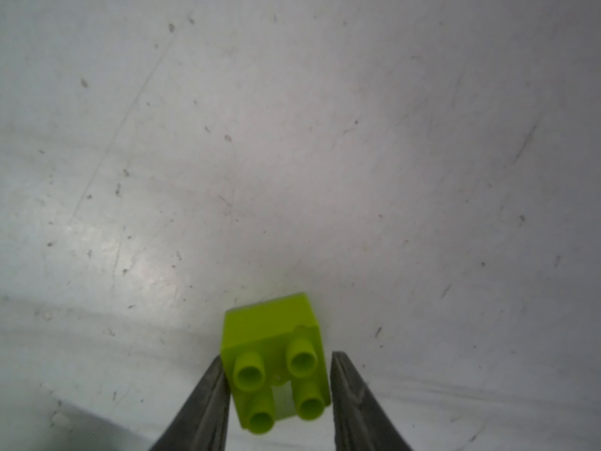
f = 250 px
### Give the depth of pixel (503,273) relative to the camera. Give it in cm.
11.4 centimeters

### Length of the straight line joining pixel (423,123) and pixel (503,273)? Give it in cm.
7.1 centimeters

### How far is pixel (332,191) from me, looking through this camera? Give it in cm.
9.0 centimeters

